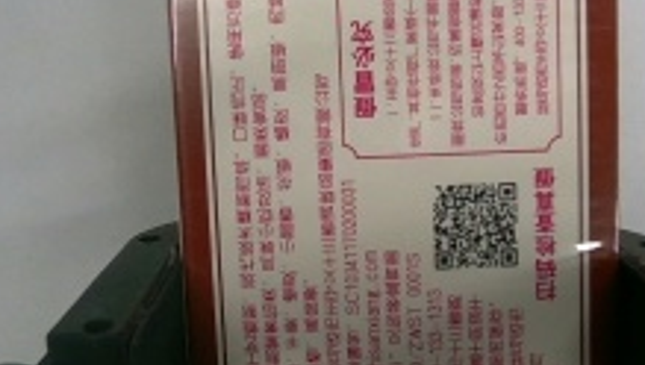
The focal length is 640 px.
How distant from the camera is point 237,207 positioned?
7.8 cm

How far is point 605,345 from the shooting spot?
7.8cm

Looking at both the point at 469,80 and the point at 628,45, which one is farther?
the point at 628,45

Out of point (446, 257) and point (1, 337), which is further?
point (1, 337)

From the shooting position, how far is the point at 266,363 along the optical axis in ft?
0.256

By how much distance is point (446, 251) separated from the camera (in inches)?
3.05

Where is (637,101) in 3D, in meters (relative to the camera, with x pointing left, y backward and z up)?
(-0.055, -0.112, 0.014)

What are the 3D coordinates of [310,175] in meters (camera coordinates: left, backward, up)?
(0.001, -0.077, 0.001)

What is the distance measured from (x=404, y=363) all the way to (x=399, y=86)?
1.33 inches

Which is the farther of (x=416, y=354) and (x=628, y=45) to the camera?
(x=628, y=45)

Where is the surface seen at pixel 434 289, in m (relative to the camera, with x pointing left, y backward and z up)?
(-0.014, -0.077, -0.013)

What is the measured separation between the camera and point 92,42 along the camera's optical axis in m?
0.110

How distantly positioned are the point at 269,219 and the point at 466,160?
2.5cm

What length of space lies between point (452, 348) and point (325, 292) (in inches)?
0.67

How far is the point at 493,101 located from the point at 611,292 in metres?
0.028

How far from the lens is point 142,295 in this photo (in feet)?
0.238

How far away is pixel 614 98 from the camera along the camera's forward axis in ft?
0.254

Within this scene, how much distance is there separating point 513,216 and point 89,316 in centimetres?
5.0

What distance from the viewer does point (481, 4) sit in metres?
0.076

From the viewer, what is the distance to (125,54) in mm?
111
